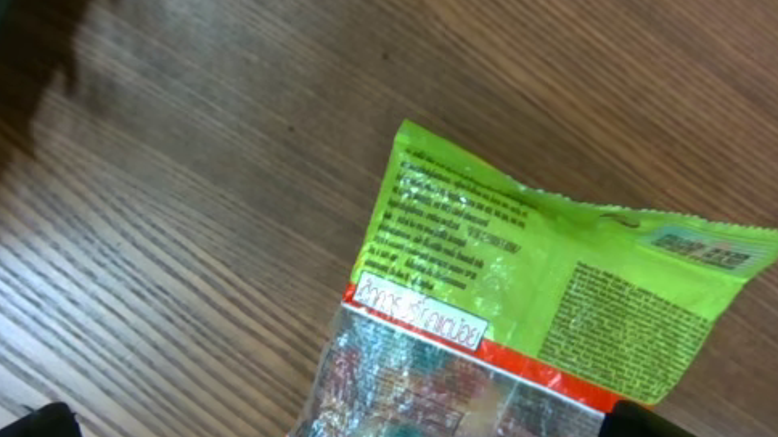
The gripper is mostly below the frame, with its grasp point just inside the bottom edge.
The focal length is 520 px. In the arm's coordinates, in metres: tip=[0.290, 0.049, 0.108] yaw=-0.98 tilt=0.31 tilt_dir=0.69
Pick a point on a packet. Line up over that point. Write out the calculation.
Packet: pixel (537, 301)
Going straight down, the gripper lands at: (351, 296)
Error right in the image ~ 0.067 m
Error up in the image ~ 0.002 m
Image right, in the arm's axes = (cos(yaw), sin(yaw)) = (cos(-0.98), sin(-0.98)) = (0.557, -0.830)
Image up, in the arm's axes = (-sin(yaw), cos(yaw)) = (0.830, 0.557)
Move = error right * image right + error up * image up = 0.067 * (0.557, -0.830) + 0.002 * (0.830, 0.557) = (0.039, -0.054) m
Goal = tip + move = (0.290, 0.049) + (0.039, -0.054) = (0.329, -0.005) m
Length of the move = sqrt(0.039**2 + (-0.054)**2) = 0.067 m
Lined up to begin with (within 0.02 m)? 0.067 >= 0.02, so no
